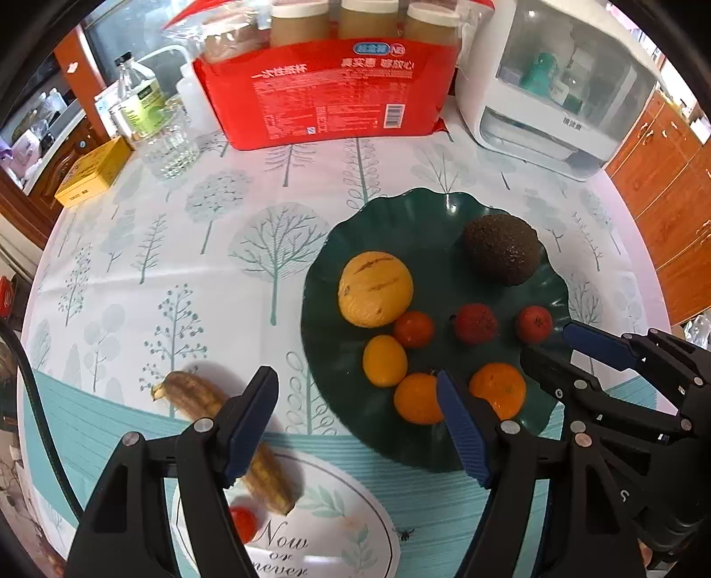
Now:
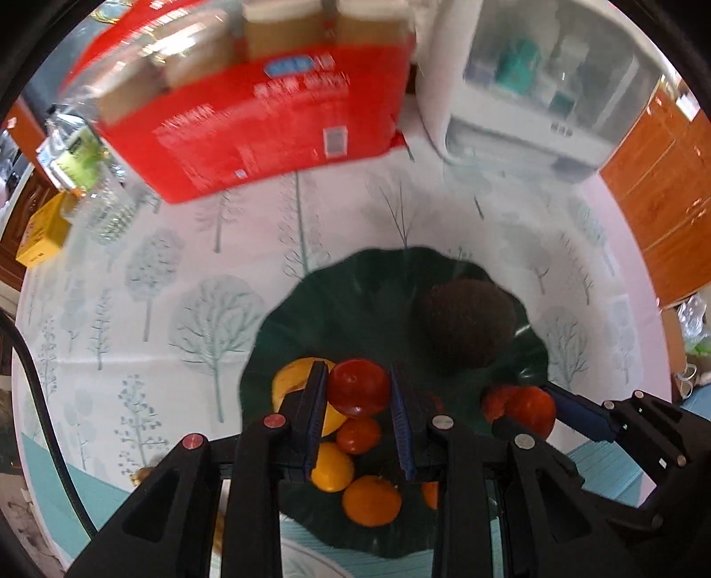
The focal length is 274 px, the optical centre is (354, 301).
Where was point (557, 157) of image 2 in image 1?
[569, 150]
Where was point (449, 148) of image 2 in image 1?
[482, 134]
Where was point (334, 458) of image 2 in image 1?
[392, 345]
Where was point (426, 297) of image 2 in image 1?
[469, 224]
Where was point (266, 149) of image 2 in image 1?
[338, 112]
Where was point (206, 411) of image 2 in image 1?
[259, 314]
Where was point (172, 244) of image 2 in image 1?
[239, 179]
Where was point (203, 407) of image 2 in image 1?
[256, 311]
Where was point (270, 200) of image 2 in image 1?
[335, 155]
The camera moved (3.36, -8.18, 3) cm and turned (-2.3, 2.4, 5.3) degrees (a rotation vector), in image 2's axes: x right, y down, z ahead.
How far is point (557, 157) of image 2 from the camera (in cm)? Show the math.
In image 1: (569, 150)
Lens distortion: too large to triangulate
Depth: about 23.9 cm
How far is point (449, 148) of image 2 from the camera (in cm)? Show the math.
In image 1: (482, 134)
Lens distortion: too large to triangulate
Depth: about 25.8 cm
